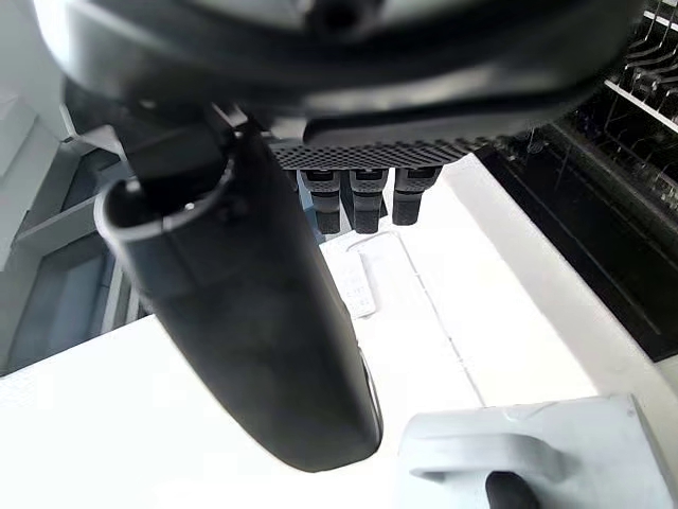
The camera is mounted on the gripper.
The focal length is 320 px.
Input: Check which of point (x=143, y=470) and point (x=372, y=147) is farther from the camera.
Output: point (x=143, y=470)
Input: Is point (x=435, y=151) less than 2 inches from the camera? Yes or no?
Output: no
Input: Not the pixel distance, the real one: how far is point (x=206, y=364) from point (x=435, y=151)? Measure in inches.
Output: 2.9
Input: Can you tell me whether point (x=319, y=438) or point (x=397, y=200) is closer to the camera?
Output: point (x=319, y=438)
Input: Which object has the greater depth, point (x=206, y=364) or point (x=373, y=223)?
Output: point (x=373, y=223)
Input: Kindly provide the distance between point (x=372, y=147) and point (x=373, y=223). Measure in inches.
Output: 4.0
